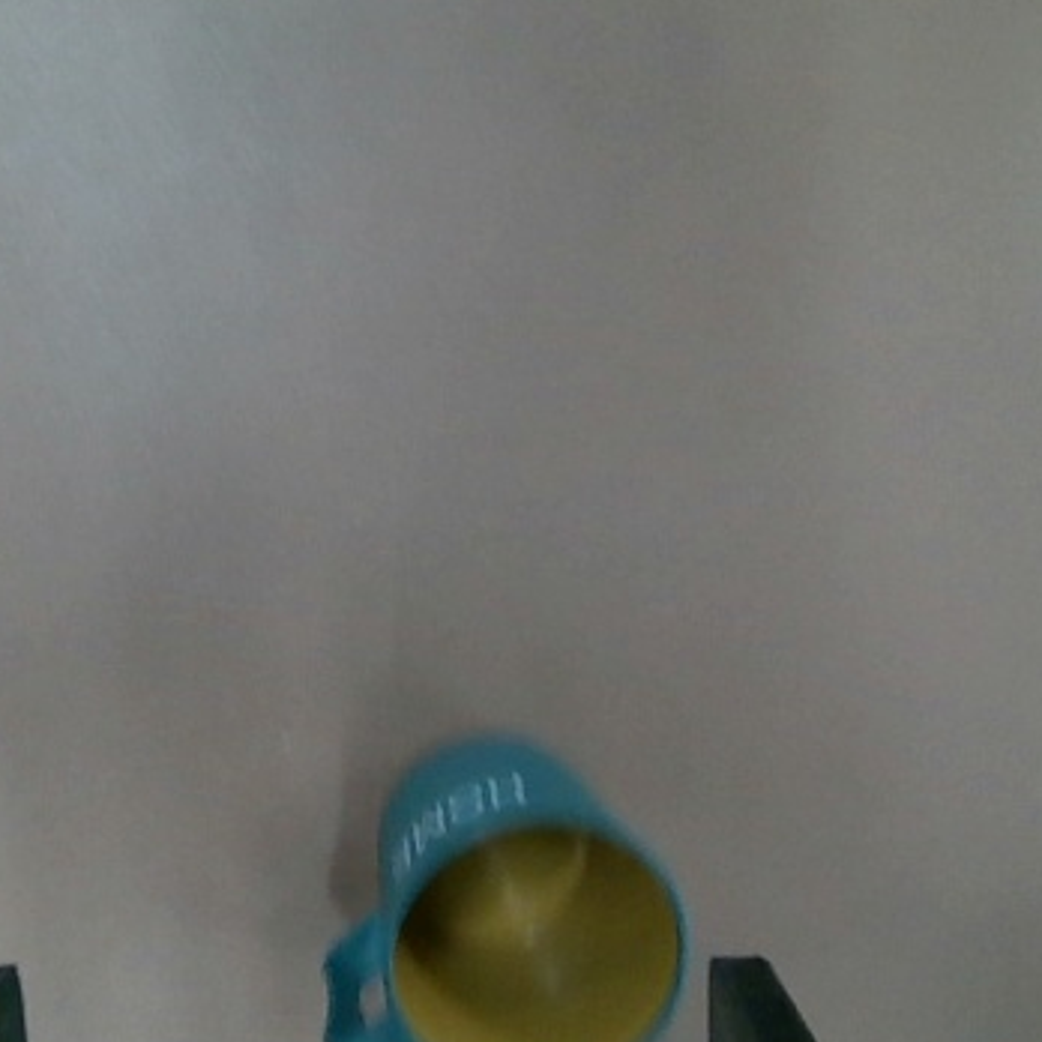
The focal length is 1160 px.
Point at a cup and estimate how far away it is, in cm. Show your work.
Position in the image: (513, 965)
Edge pixels: (377, 908), (685, 933)
Apparent size = √((685 - 377)² + (933 - 908)²) = 309 px
Real size ≈ 8.9 cm
Depth = focal length · real size / apparent size = 1160 · 8.9 / 309 = 33.4 cm
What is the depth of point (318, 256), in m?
0.37
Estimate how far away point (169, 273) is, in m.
0.36
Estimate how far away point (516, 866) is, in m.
0.38
